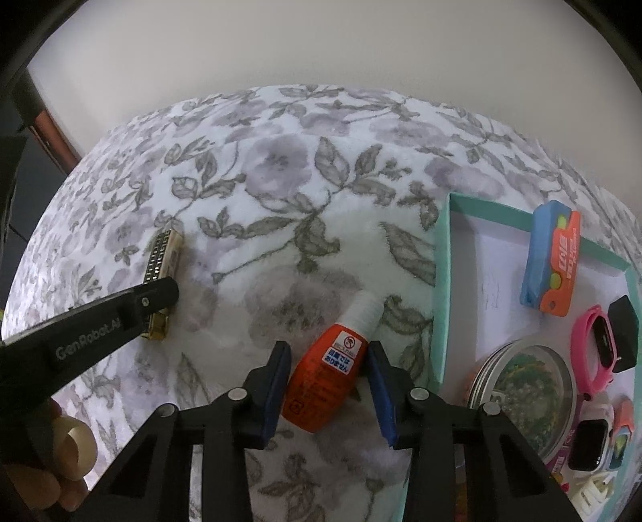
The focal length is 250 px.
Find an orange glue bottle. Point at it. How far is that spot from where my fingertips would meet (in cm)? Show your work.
Where the fingertips would meet: pixel (327, 350), depth: about 12.9 cm
Orange glue bottle: pixel (327, 377), depth: about 10.2 cm
Ahead = object depth - fingertip depth = 10.2 - 12.9 = -2.7 cm
Right of the fingertips: about 0.0 cm
Down from the fingertips: about 0.5 cm
Distance = sqrt(ahead^2 + right^2 + down^2) = sqrt((-2.7)^2 + 0.0^2 + 0.5^2) = 2.7 cm
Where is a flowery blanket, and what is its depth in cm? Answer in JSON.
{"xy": [281, 168], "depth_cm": 18.6}
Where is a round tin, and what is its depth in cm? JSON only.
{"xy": [525, 385], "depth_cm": 7.9}
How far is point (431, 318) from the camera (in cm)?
12.8
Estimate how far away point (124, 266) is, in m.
0.17
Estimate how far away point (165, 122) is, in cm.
29.0
